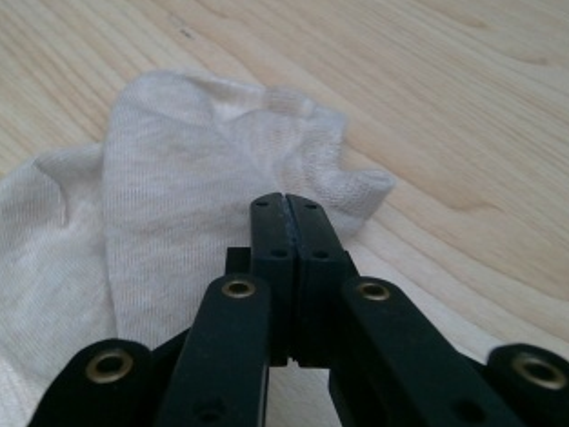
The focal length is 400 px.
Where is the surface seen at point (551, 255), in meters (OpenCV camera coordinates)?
(0.091, 0.014, 0.142)

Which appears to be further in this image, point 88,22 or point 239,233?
point 88,22

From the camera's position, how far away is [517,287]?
133 millimetres

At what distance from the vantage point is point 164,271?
0.310 feet

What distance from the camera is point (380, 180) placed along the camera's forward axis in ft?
0.394

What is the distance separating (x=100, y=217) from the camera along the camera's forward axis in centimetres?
10.1

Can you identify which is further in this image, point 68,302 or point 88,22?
point 88,22

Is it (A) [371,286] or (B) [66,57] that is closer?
(A) [371,286]

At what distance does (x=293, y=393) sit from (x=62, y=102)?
4.89 inches

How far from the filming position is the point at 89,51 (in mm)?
149

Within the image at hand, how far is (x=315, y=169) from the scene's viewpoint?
123mm

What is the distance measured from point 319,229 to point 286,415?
0.051m

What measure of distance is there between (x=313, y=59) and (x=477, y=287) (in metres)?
0.109

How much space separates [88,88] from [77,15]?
42mm

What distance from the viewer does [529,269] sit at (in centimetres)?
13.7

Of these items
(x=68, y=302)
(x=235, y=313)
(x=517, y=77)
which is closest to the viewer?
(x=235, y=313)

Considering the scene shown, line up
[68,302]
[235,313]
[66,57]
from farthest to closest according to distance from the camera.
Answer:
[66,57] > [68,302] > [235,313]

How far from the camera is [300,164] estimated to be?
125mm

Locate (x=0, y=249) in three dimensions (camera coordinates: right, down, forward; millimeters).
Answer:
(-82, 11, 106)

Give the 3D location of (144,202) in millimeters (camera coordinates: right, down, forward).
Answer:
(-36, -3, 97)

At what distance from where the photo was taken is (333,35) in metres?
0.179

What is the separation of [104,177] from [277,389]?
7.2 centimetres
